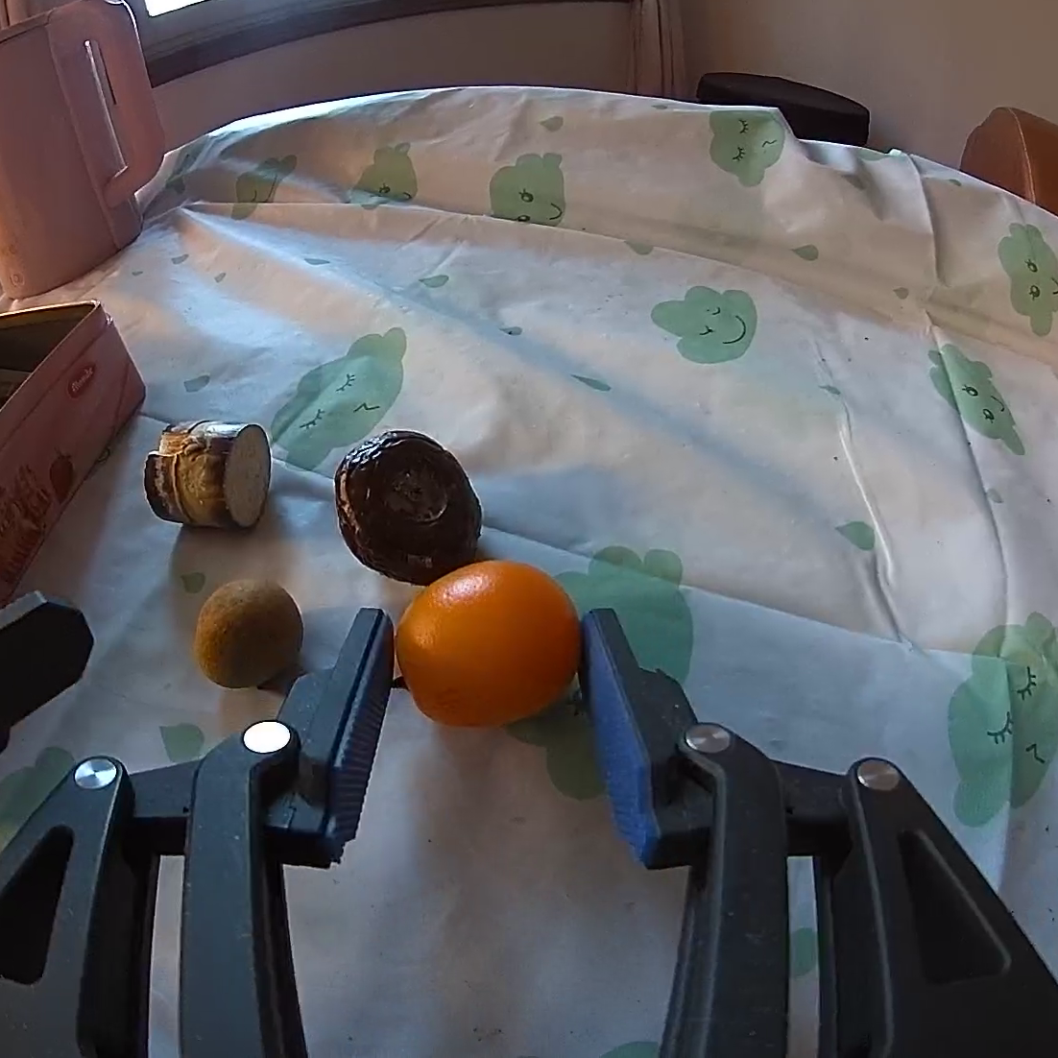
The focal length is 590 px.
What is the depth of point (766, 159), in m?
0.25
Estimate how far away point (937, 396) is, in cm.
18.2
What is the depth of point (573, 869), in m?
0.10
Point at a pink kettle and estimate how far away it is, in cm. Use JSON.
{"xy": [55, 124], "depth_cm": 28.0}
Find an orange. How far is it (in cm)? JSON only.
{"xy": [487, 643], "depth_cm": 10.7}
